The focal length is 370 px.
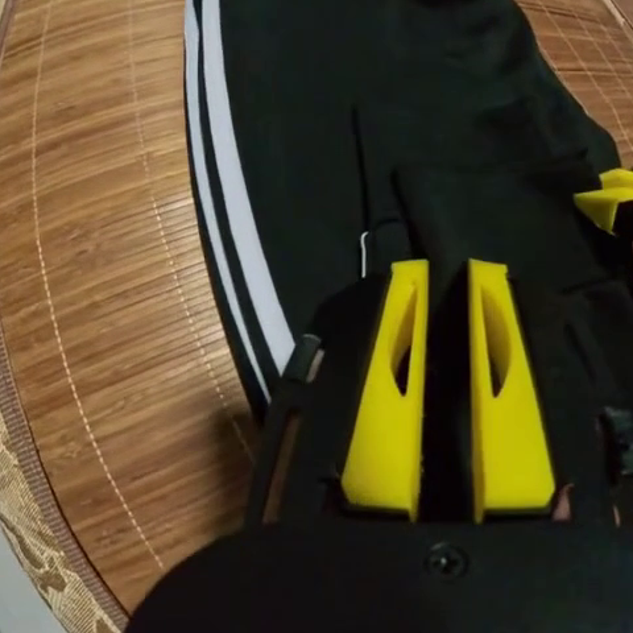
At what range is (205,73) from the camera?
209mm

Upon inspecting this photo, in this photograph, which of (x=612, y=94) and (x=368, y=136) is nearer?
(x=368, y=136)

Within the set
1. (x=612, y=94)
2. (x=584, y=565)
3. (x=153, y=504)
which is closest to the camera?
(x=584, y=565)

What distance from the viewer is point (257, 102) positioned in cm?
21.4

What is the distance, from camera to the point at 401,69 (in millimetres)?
246

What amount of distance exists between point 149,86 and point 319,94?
0.13 meters

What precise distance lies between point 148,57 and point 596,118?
0.48m

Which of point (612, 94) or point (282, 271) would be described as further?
point (612, 94)

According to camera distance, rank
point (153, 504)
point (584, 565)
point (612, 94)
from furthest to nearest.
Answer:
point (612, 94) > point (153, 504) > point (584, 565)

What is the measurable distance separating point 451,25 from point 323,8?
0.403 ft

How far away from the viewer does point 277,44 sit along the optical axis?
222mm

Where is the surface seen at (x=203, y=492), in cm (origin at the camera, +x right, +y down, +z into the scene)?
(-6.9, 9.8, 20.2)

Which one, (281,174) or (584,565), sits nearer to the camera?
(584,565)

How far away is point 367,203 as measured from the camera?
221 mm

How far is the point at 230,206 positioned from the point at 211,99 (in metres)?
0.07

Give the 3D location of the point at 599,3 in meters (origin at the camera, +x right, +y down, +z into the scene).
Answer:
(0.470, -0.585, 0.381)

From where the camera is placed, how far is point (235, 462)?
208 mm

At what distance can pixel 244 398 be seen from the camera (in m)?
0.21

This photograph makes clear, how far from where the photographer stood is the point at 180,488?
0.657 feet

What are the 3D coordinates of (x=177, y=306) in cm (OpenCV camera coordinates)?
(-8.2, -0.4, 21.8)

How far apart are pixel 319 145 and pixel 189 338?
0.14 m

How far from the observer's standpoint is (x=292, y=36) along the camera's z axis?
0.23 meters

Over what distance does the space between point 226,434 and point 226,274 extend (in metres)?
0.09
